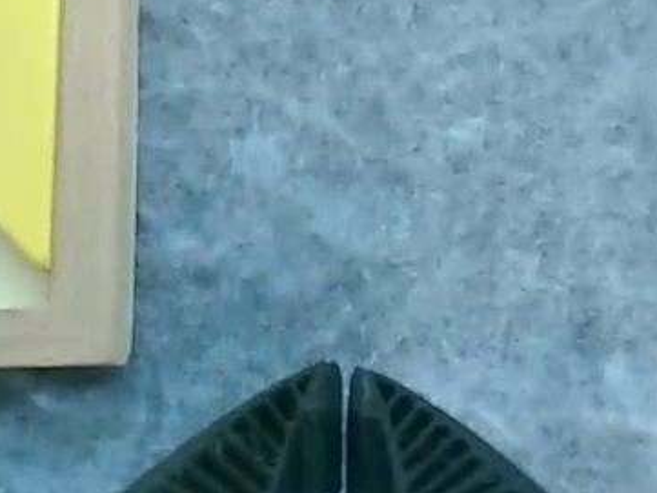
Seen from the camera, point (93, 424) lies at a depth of 0.140 meters.
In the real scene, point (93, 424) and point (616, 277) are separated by 0.090 meters, point to point.
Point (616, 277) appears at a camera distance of 0.135 meters.
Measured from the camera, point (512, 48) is 0.142 meters away.
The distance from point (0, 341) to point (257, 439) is 0.048 meters.
